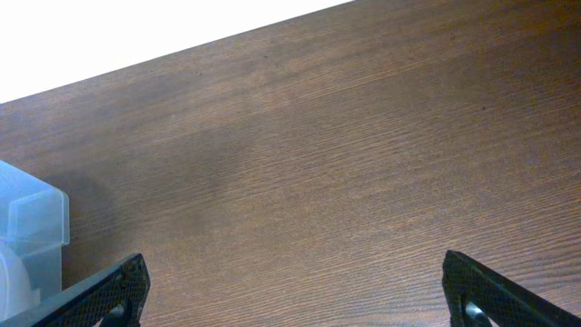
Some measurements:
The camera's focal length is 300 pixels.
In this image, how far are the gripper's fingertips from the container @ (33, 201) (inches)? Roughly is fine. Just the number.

16

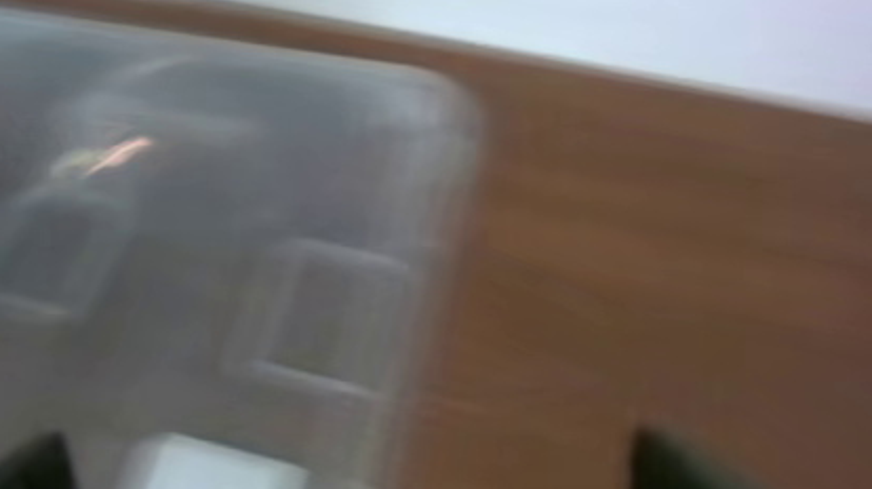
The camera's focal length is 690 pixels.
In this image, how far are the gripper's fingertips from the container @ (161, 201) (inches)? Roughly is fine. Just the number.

13

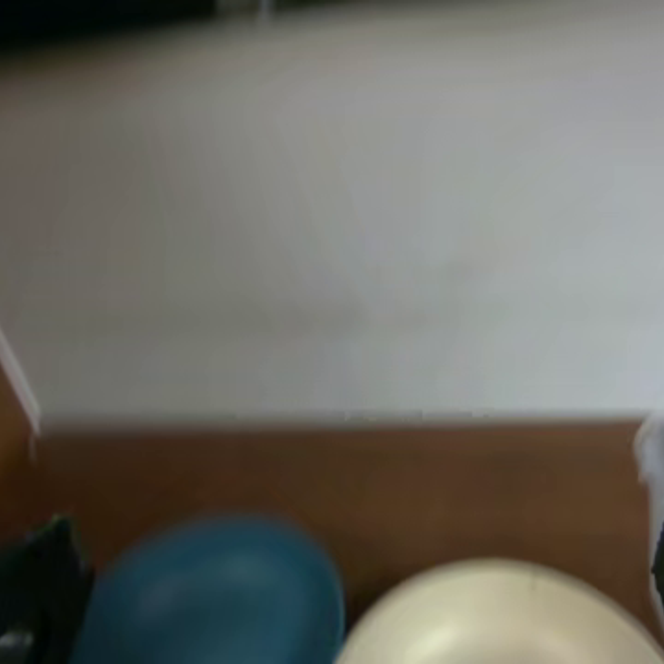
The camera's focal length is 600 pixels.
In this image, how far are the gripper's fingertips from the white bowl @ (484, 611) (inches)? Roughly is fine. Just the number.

14

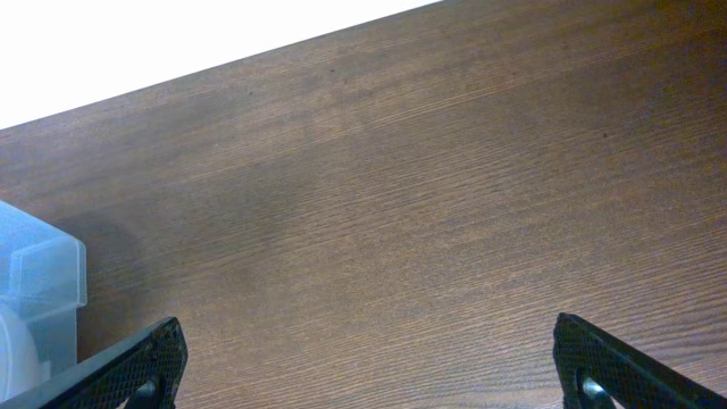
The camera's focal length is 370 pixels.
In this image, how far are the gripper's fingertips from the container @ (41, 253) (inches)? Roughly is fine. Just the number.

16

